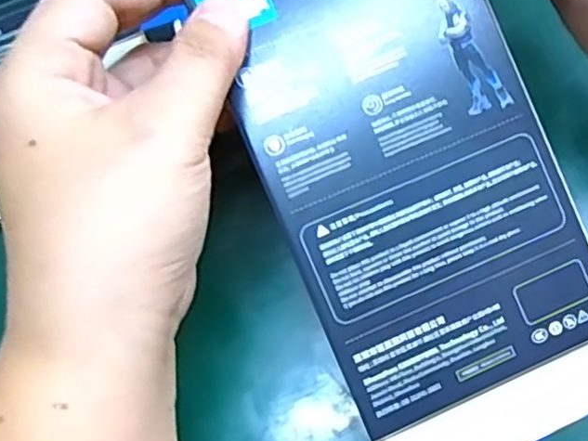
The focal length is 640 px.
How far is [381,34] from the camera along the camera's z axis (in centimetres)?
21.5

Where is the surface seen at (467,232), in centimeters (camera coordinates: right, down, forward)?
(5.9, 0.4, 21.3)

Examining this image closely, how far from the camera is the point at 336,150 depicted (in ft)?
0.71

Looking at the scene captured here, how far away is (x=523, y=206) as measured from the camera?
0.21 metres

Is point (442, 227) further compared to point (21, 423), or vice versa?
point (442, 227)

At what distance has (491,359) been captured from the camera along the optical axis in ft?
0.69

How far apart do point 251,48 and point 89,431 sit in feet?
0.41

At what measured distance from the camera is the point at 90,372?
0.18m

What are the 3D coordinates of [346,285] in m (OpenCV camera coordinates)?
(0.019, 0.021, 0.217)

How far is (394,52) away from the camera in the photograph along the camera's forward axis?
214mm

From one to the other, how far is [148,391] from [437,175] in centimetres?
11.0

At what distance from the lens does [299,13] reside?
8.64 inches

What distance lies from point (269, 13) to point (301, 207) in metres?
0.07

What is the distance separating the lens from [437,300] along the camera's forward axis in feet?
0.70

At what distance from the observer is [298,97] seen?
0.22m

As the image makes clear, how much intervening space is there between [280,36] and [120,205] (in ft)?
0.26

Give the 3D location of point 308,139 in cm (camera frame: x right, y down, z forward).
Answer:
(0.6, -2.7, 21.8)

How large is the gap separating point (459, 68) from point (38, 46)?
128 mm

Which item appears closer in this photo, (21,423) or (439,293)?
(21,423)

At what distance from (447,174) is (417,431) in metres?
0.09
